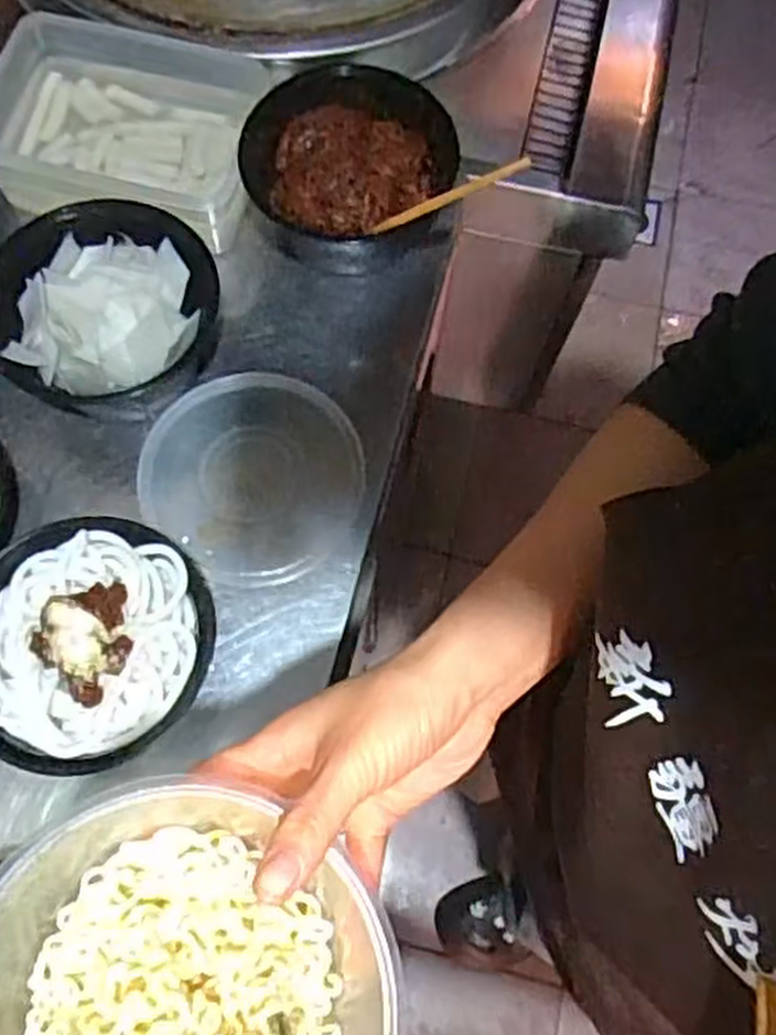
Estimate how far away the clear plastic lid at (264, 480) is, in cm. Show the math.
Opposite edges: (136, 480), (365, 480)
True size ~ 17.9 cm
Size in pixels = 365 - 136 = 229 px
Focal length ~ 860 px
Distance from the camera = focal length * true size / size in pixels = 860 * 17.9 / 229 = 67.2 cm
